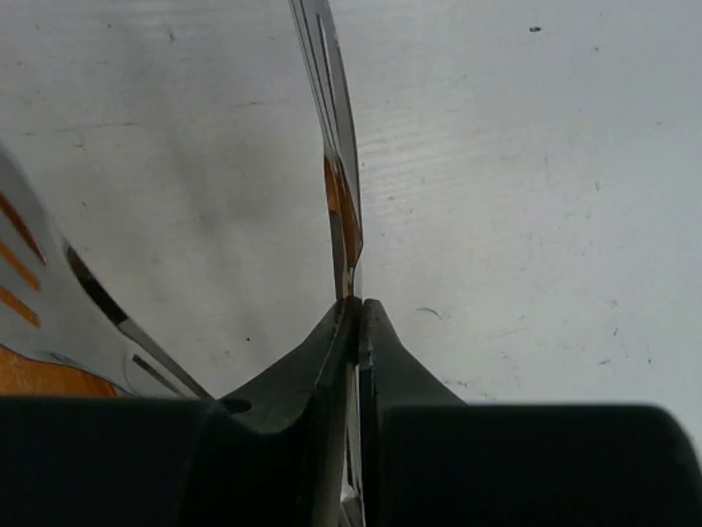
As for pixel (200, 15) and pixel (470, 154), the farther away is pixel (470, 154).
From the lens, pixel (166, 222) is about 0.196 m away.
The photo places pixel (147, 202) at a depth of 0.192 m.
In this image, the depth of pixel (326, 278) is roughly 0.219 m.
